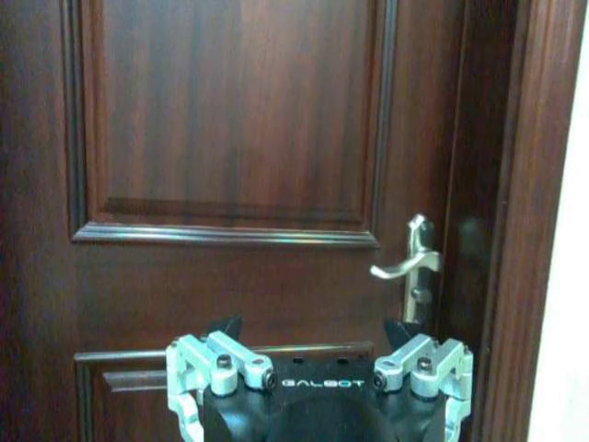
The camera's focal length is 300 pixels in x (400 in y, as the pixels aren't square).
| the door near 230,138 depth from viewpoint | 17 in |
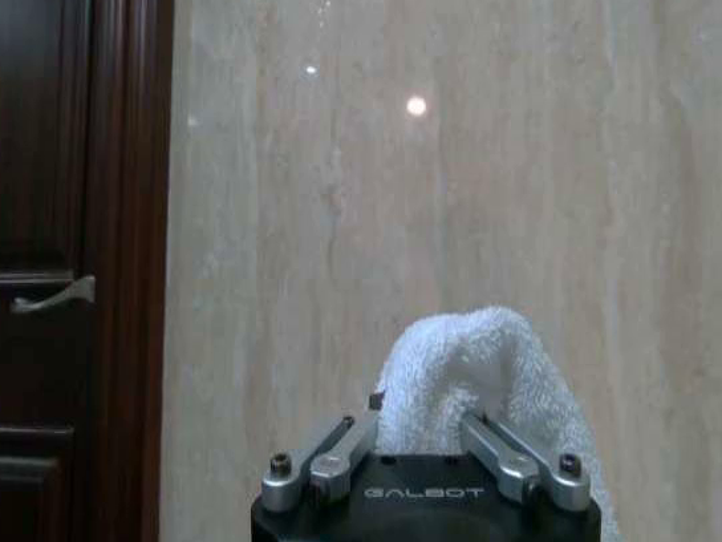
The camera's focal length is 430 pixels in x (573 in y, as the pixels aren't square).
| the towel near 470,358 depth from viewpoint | 7 in |
